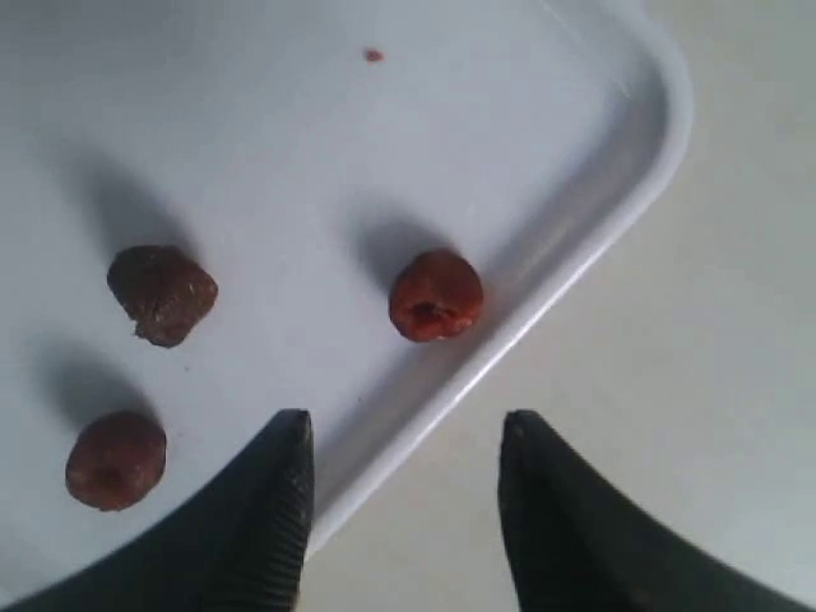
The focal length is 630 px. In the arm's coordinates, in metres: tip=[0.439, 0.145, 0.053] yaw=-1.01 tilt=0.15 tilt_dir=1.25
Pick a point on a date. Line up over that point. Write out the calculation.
Date: pixel (437, 295)
Going straight down, the gripper lands at: (429, 341)
Gap right in the image: about 0.002 m
Gap up in the image: about 0.019 m
Image right, in the arm's axes = (cos(yaw), sin(yaw)) = (cos(-1.01), sin(-1.01)) = (0.532, -0.847)
Image up, in the arm's axes = (-sin(yaw), cos(yaw)) = (0.847, 0.532)
Move = gap right * image right + gap up * image up = 0.002 * (0.532, -0.847) + 0.019 * (0.847, 0.532) = (0.017, 0.008) m
Target = tip + move = (0.439, 0.145) + (0.017, 0.008) = (0.456, 0.153) m
Distance to move = sqrt(0.017^2 + 0.008^2) = 0.019 m
Lined up before the move (within 0.02 m)? 0.019 < 0.02, so yes
